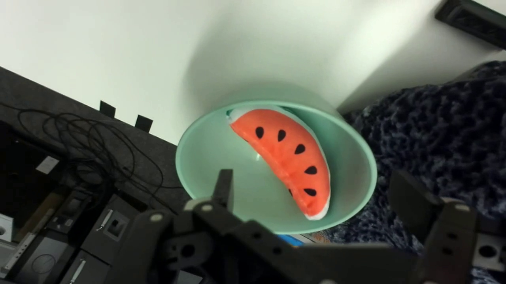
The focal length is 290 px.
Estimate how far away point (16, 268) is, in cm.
132.1
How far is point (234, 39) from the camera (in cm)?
25.6
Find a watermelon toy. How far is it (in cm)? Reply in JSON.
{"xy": [291, 152], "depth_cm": 26.4}
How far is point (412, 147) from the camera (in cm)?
21.4
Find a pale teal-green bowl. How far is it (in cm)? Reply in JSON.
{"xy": [189, 158], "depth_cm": 25.4}
